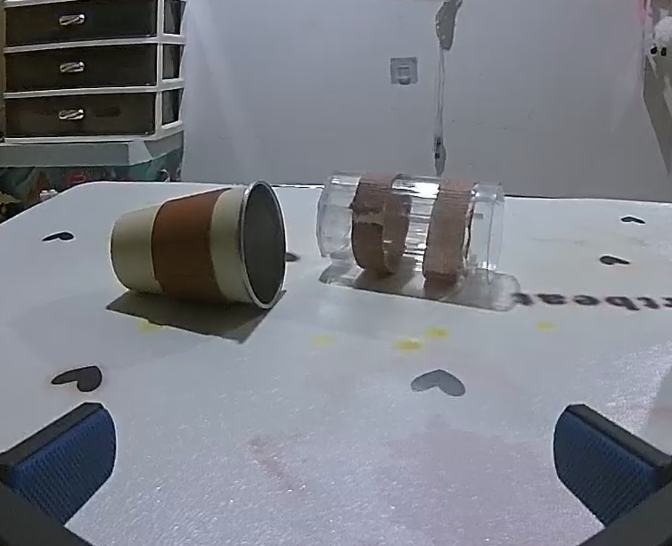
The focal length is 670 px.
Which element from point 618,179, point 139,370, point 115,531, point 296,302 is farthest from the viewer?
point 618,179

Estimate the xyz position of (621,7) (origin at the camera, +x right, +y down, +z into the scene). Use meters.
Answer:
(0.590, -0.544, 1.201)

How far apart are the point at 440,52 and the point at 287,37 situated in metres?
0.31

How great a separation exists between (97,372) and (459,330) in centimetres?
21.4

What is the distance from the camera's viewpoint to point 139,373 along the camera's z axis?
0.34 m

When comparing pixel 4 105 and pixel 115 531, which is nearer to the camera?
pixel 115 531

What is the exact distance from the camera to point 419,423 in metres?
0.30

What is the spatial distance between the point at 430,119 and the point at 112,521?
1201 mm

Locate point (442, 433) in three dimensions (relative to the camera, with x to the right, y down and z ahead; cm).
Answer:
(4.8, 7.3, 29.4)

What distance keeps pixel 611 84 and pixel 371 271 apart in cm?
100.9

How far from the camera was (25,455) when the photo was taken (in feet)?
0.33

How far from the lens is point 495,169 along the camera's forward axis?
1338 mm

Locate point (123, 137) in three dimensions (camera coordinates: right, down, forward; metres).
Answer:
(-0.386, -0.244, 1.146)

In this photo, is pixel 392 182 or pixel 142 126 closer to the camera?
pixel 392 182

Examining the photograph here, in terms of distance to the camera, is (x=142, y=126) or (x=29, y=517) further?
(x=142, y=126)

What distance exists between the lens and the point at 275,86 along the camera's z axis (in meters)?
1.33

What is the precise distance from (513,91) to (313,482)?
118.3cm

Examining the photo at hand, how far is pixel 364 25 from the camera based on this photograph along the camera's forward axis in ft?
4.17

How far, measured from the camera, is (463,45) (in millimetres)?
1267

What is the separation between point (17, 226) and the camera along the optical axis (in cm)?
60.1

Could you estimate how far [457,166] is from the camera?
1344mm

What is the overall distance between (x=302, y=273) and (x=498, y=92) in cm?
94.8

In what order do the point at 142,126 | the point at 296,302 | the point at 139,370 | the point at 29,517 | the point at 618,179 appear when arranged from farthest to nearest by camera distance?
the point at 618,179
the point at 142,126
the point at 296,302
the point at 139,370
the point at 29,517
